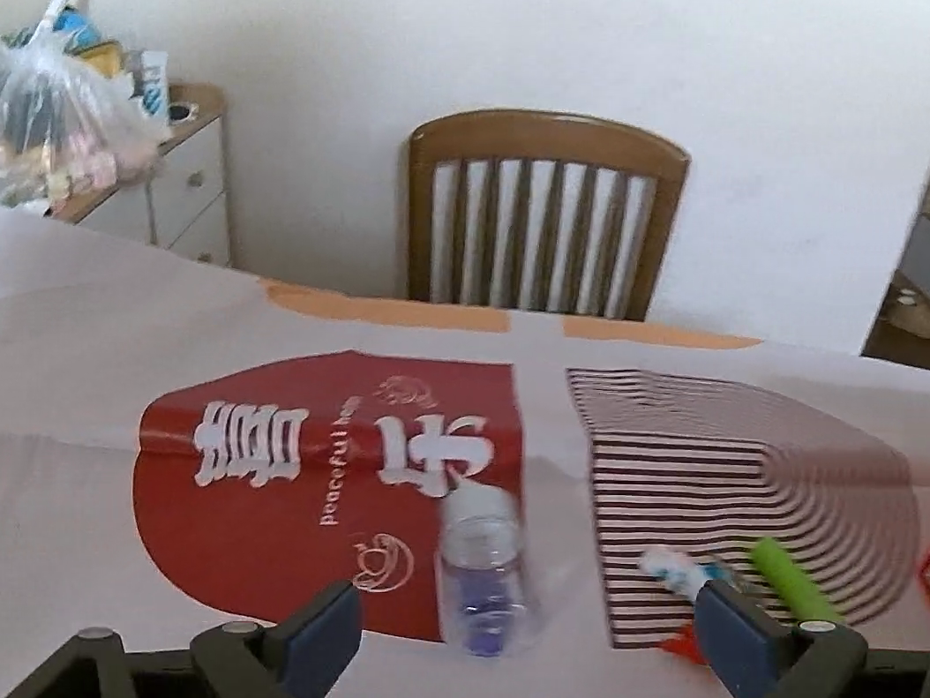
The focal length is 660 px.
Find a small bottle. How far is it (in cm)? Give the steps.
Pixel: (484, 603)
Edge pixels: (466, 478), (494, 656)
Size in pixels = √((494 − 466)² + (656 − 478)²) = 180 px
Actual size ≈ 8.1 cm
Distance = focal length × actual size / size in pixels = 660 × 8.1 / 180 = 29.7 cm
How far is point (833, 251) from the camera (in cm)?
117.3
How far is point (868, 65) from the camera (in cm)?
92.8
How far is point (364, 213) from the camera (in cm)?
106.4
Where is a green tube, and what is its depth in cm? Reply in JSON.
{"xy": [774, 563], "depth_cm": 30.9}
